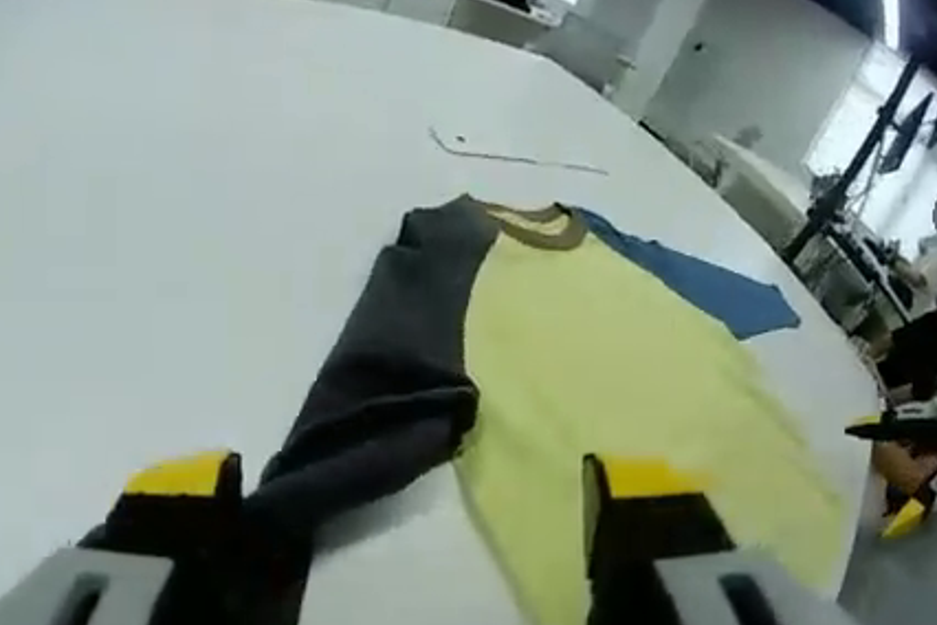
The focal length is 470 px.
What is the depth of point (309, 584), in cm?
15.0
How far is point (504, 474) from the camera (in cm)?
20.9
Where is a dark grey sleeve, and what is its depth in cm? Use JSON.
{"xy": [390, 408], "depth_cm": 16.9}
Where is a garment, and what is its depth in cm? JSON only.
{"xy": [506, 342], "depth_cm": 27.1}
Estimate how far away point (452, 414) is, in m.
0.184
